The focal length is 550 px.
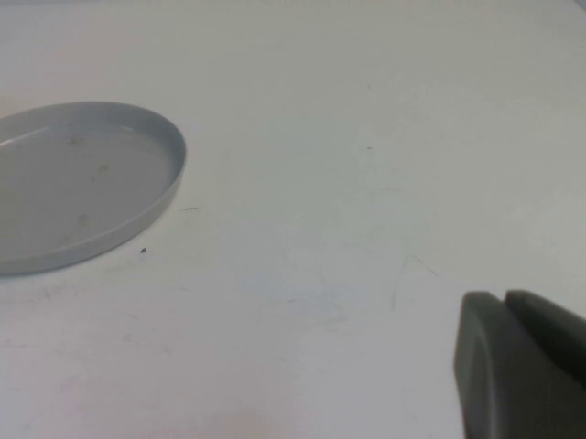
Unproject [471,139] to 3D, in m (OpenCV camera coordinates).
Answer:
(0.145, -0.074, 0.450)

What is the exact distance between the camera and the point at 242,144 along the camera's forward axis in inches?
17.72

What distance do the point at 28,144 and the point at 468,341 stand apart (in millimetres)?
432

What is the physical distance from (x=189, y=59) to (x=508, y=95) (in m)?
0.32

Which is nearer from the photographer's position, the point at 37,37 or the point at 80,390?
the point at 80,390

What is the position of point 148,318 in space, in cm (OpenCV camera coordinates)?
(-7.9, 4.9, 31.0)

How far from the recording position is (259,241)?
35.8 centimetres

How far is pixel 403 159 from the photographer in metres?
0.43

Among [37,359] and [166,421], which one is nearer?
[166,421]

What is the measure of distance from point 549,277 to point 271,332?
6.58 inches

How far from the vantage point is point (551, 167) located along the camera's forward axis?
0.42 metres

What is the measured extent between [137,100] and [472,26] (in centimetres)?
38.5

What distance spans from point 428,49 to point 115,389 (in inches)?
18.64

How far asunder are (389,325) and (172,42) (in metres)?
0.45

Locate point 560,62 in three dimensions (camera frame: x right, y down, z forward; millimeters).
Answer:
(269, -169, 559)

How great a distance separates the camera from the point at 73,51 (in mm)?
601

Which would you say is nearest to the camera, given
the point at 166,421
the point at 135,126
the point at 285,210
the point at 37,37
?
the point at 166,421

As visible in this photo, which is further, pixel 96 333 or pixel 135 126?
pixel 135 126

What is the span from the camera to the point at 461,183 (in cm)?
40.4

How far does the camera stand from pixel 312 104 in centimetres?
50.0

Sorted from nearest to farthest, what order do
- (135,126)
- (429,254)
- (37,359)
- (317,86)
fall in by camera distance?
(37,359), (429,254), (135,126), (317,86)

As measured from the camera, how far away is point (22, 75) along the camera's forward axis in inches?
21.89

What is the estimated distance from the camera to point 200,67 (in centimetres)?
56.6
